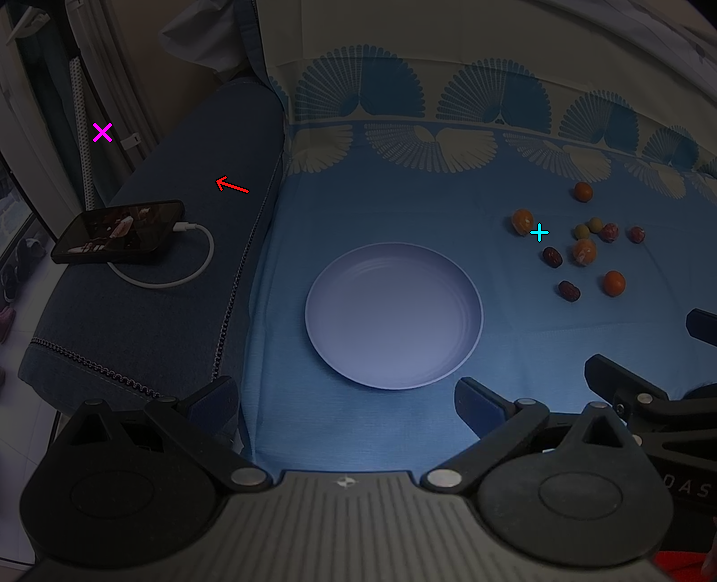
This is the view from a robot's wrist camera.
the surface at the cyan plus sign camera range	456 millimetres.
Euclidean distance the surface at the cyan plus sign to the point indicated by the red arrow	475 millimetres.
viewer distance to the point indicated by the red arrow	381 millimetres.
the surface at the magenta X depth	579 millimetres.
